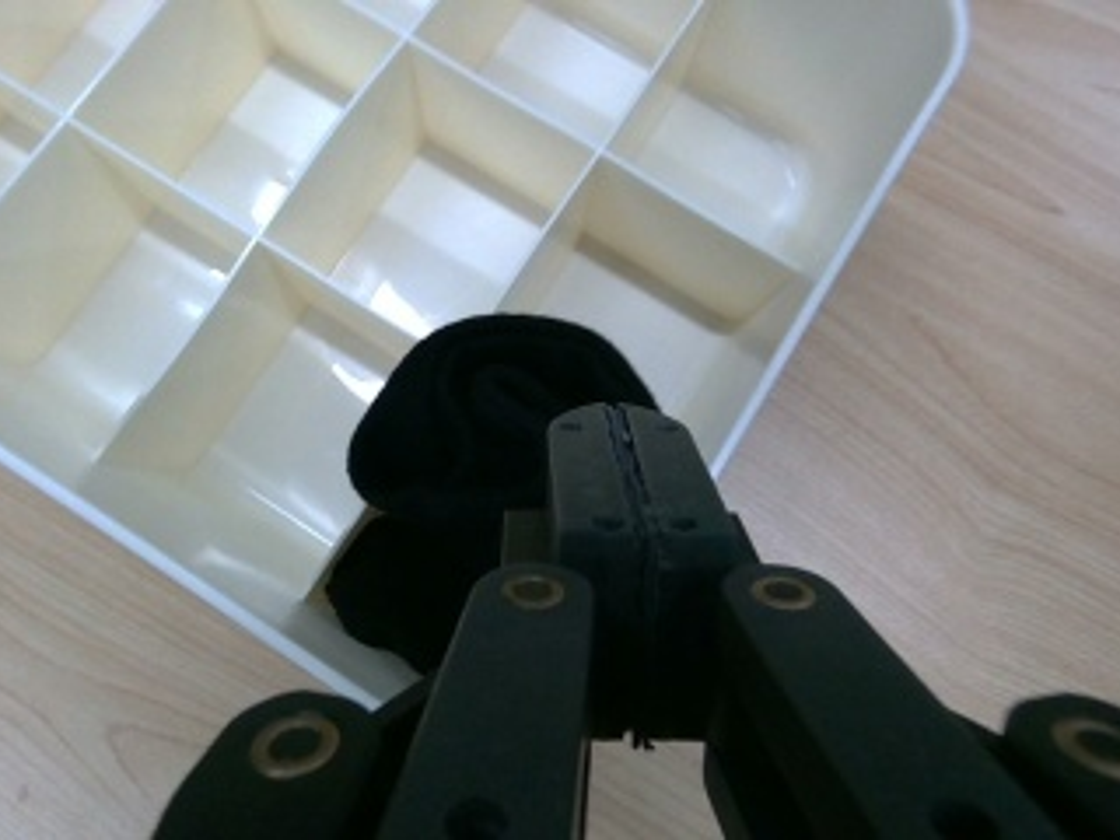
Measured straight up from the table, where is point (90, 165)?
About 3 centimetres
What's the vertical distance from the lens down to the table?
About 22 centimetres
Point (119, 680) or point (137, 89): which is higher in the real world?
Point (137, 89)
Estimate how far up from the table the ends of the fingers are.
About 11 centimetres
